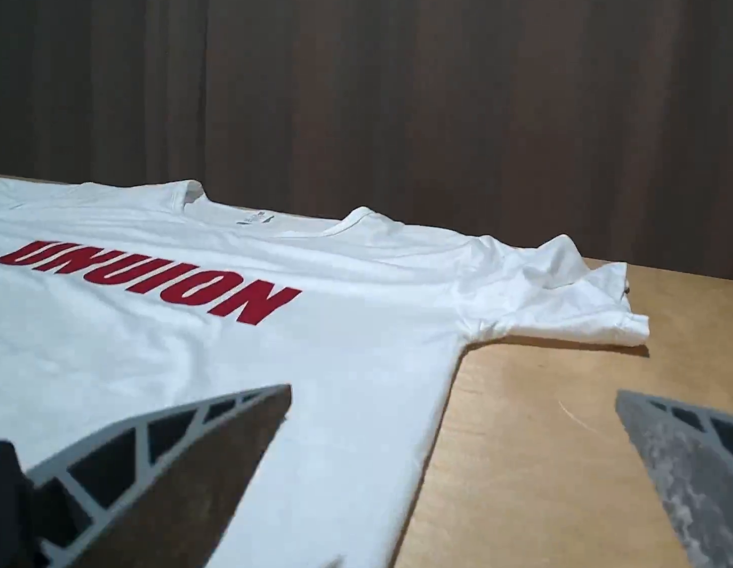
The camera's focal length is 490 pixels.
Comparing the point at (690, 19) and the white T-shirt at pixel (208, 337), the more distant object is the point at (690, 19).
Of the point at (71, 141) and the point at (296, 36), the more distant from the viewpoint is the point at (71, 141).
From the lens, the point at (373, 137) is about 42.8 inches away.
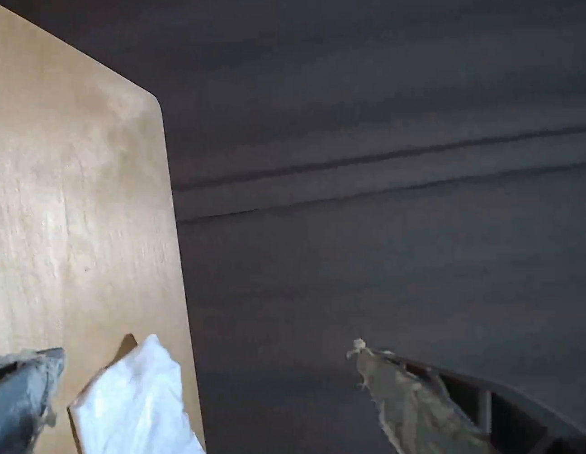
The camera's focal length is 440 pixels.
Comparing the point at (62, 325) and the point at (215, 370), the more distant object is the point at (215, 370).
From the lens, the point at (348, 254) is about 41.3 inches away.
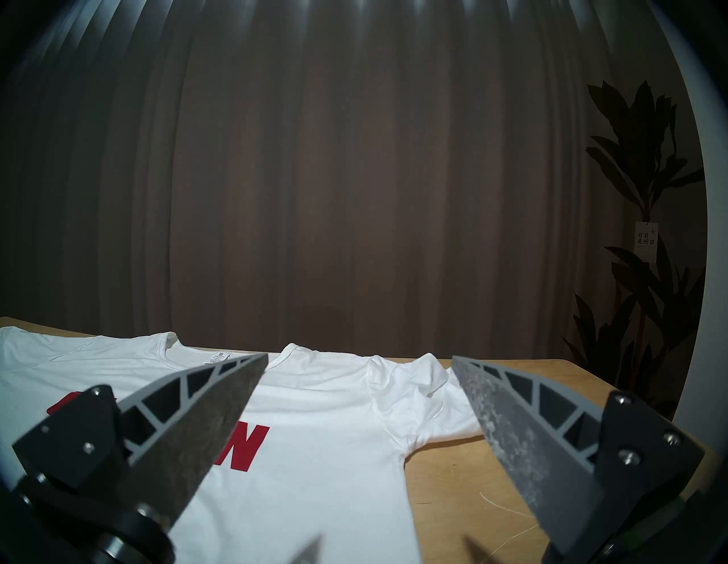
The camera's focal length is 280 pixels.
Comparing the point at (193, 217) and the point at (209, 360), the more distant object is the point at (193, 217).
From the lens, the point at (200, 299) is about 39.6 inches away.
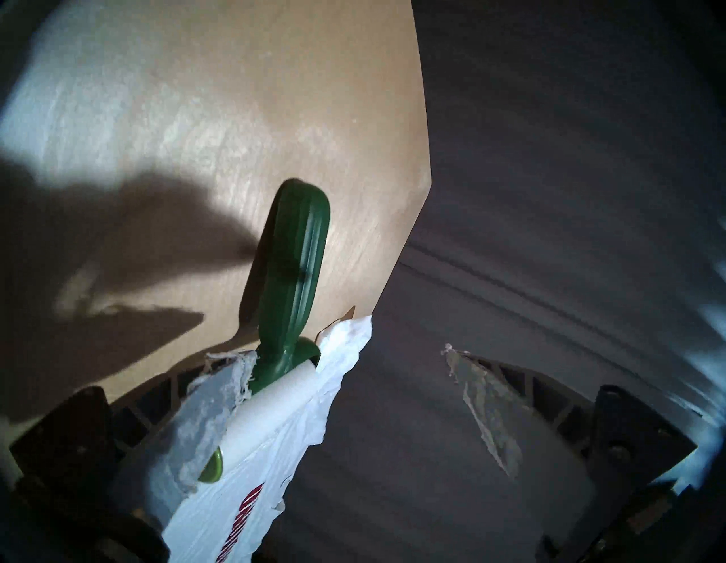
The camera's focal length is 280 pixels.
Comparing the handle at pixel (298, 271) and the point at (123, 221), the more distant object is the handle at pixel (298, 271).
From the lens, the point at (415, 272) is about 42.0 inches away.
